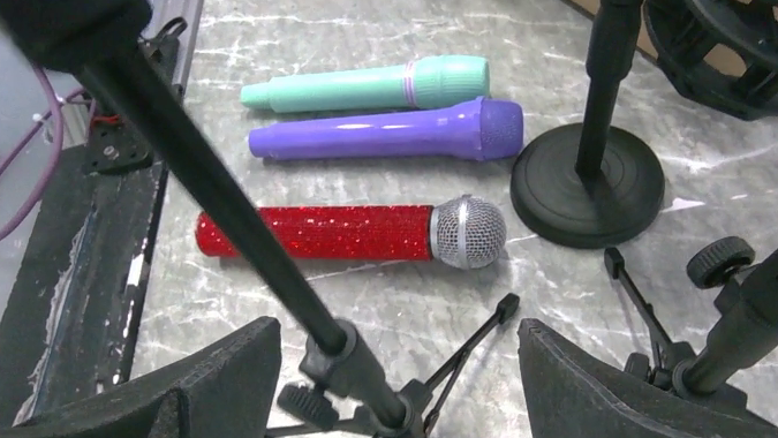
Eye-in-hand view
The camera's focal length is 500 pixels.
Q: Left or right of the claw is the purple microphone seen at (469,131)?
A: right
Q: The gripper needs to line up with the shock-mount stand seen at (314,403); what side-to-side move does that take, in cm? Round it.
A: 4 centimetres to the left
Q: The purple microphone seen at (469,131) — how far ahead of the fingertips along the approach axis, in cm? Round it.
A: 24 centimetres
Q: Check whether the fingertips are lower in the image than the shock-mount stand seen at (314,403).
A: no
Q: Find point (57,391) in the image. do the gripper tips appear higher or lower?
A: higher
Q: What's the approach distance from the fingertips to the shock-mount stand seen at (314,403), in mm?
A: 6 millimetres
